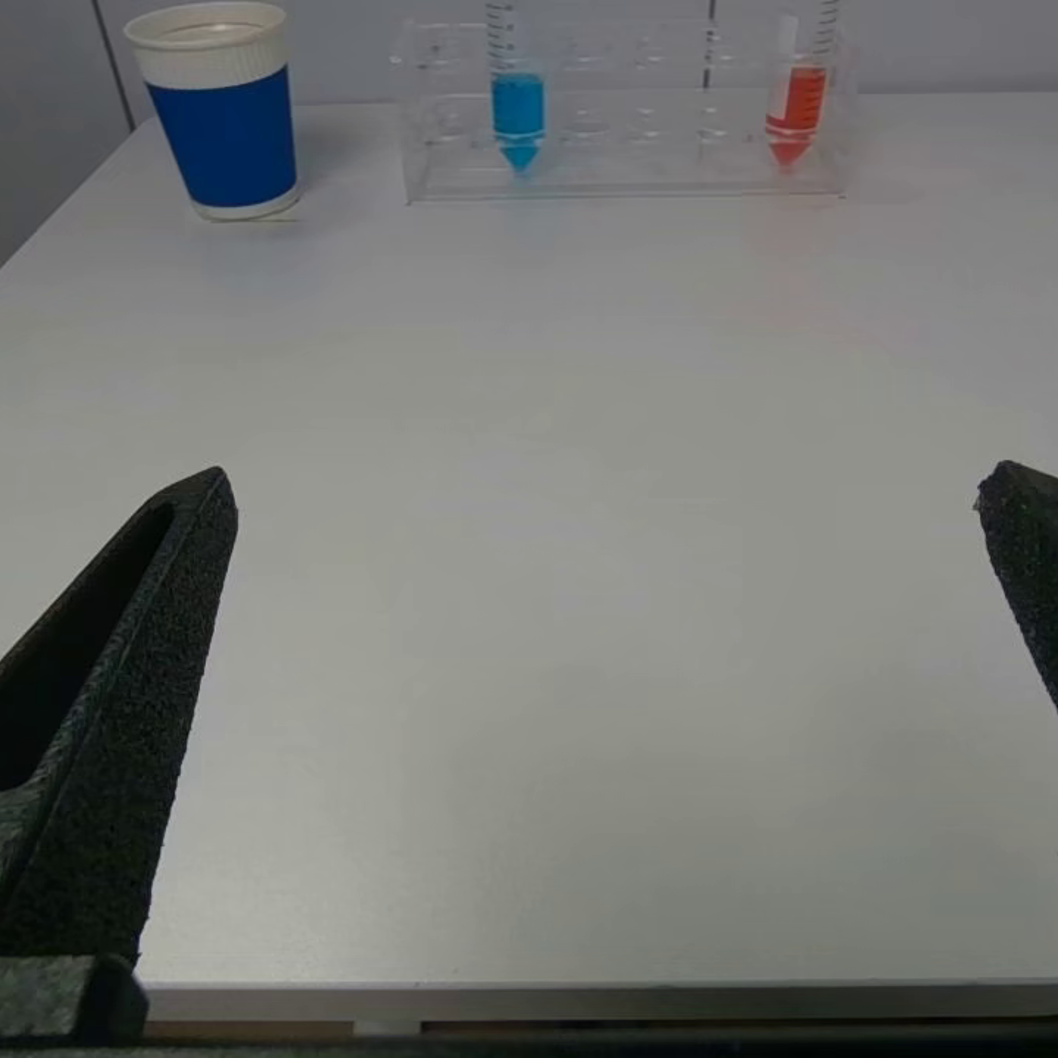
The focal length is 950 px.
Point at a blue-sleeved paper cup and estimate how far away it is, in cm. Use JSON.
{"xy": [210, 46], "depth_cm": 43.9}
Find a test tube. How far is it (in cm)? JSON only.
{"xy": [517, 93], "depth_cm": 50.3}
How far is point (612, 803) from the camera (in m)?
0.237
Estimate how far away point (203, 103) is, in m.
0.456
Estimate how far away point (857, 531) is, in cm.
31.0
